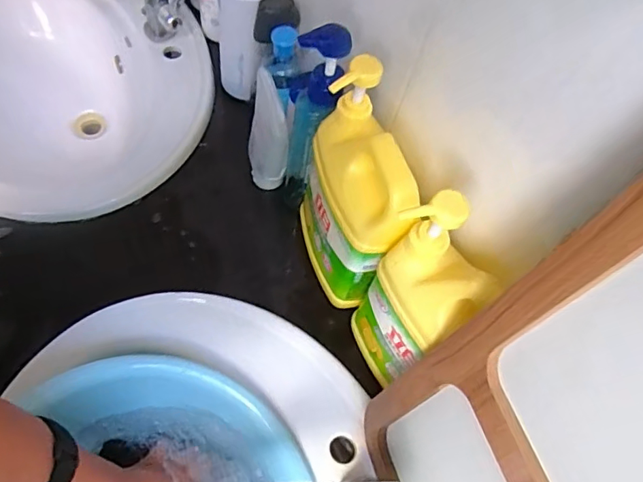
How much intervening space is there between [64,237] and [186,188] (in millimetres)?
168

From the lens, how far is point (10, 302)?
560 mm

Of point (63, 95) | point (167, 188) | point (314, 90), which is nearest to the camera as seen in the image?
point (314, 90)

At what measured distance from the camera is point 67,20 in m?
0.824

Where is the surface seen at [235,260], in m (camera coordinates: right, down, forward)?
(-0.111, 0.025, 0.634)

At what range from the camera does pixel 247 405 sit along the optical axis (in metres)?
0.503

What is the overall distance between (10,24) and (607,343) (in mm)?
924

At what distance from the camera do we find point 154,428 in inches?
20.54

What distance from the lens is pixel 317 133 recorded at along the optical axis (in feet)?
1.720

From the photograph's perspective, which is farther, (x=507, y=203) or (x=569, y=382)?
(x=507, y=203)

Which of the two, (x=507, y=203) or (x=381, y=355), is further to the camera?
(x=381, y=355)

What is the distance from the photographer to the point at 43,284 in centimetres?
58.0

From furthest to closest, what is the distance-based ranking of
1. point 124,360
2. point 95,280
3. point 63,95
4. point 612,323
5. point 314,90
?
point 63,95
point 95,280
point 314,90
point 124,360
point 612,323

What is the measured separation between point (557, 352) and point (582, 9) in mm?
202

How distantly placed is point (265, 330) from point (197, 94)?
42.3cm

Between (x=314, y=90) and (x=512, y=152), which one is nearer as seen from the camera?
(x=512, y=152)

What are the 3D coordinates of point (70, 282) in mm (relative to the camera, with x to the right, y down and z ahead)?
(-305, 50, 587)

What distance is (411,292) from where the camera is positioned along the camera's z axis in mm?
441

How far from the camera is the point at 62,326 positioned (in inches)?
21.36

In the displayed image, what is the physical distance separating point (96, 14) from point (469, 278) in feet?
2.455

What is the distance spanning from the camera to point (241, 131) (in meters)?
0.738

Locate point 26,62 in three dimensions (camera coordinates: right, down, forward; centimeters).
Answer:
(-49.4, -29.7, 82.7)

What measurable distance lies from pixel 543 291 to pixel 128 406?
41.6cm
